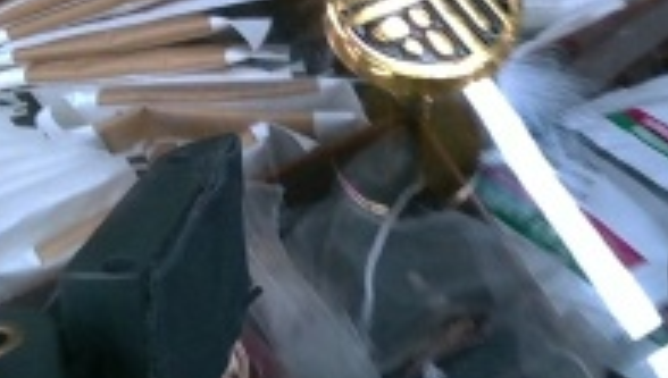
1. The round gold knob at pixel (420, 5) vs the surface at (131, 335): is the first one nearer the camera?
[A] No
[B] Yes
A
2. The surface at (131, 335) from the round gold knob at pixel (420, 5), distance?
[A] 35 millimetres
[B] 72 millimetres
B
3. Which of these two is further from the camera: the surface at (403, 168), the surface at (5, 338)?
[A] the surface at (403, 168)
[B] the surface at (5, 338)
A
